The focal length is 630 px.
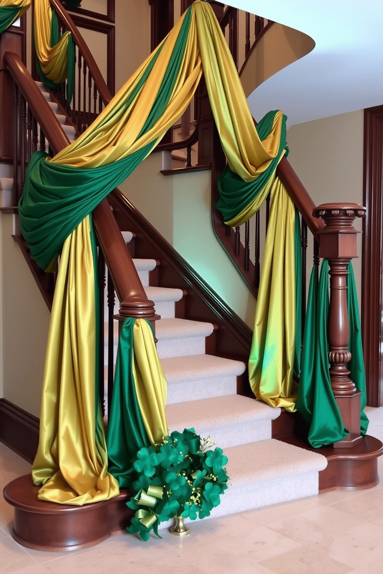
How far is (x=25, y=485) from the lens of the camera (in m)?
2.78

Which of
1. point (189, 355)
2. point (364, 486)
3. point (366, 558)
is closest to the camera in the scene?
point (366, 558)

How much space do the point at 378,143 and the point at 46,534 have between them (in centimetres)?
394

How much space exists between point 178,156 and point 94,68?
1381mm

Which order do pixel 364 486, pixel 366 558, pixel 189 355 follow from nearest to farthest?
pixel 366 558 → pixel 364 486 → pixel 189 355

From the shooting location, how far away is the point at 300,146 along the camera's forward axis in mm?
5672

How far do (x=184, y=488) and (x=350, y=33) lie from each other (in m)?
2.71

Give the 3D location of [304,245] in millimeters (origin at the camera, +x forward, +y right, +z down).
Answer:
(3592, 648, -240)

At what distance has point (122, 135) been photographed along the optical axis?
2979 mm

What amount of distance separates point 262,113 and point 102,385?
3398 millimetres

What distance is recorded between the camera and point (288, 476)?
305 centimetres

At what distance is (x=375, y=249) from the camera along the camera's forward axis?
5.12 m

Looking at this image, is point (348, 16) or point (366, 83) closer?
point (348, 16)

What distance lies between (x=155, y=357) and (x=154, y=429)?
1.05 ft

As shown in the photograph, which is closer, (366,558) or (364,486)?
(366,558)

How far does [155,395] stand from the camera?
2.66m

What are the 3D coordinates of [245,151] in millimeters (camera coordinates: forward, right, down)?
(3602, 310, -781)

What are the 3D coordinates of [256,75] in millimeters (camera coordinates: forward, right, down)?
(4590, 477, -1555)

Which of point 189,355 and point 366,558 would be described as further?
point 189,355

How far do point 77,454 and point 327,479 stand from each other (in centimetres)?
132

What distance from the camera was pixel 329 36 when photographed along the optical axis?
3656mm

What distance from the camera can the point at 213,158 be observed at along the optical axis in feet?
13.4

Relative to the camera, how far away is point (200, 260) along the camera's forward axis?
4.30 metres
